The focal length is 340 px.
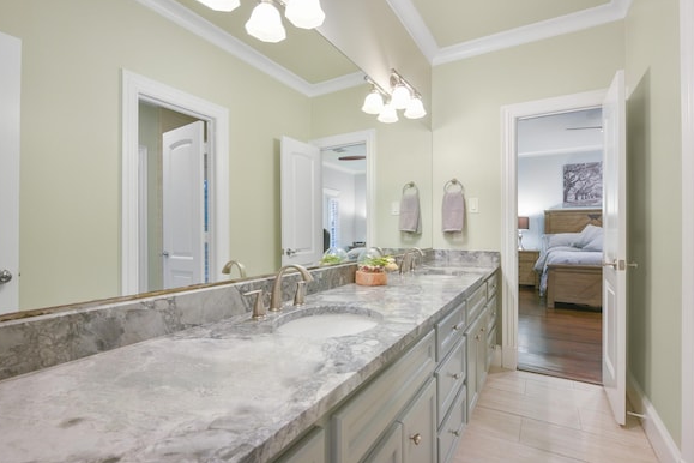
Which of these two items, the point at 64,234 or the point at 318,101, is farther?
the point at 318,101

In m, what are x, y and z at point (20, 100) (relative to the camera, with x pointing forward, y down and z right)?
(0.63, -0.24, -0.61)

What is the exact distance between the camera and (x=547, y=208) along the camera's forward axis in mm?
6402

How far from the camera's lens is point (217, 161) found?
3.60 ft

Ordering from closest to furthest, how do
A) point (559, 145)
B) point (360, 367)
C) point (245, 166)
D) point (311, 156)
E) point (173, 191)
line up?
1. point (360, 367)
2. point (173, 191)
3. point (245, 166)
4. point (311, 156)
5. point (559, 145)

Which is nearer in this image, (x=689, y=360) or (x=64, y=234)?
(x=64, y=234)

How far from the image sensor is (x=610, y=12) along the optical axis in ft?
7.53

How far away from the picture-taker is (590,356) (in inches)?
112

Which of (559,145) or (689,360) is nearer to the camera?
(689,360)

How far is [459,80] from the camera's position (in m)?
2.83

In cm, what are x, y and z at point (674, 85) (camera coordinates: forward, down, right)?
(147, -62, 140)

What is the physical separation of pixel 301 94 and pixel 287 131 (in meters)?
0.19

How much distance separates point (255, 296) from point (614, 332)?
206 centimetres

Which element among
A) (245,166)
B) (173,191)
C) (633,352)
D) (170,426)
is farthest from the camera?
(633,352)

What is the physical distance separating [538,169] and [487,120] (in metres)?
4.52

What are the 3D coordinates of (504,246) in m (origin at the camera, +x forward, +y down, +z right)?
(2.63, 0.12, 1.22)

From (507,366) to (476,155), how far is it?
168 centimetres

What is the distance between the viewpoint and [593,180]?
6.04 m

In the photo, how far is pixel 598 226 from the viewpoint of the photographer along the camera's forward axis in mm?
5697

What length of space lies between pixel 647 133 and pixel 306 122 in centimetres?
181

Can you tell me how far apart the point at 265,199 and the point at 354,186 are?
2.18 ft

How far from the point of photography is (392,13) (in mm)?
2232

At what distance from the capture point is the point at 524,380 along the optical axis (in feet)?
7.95
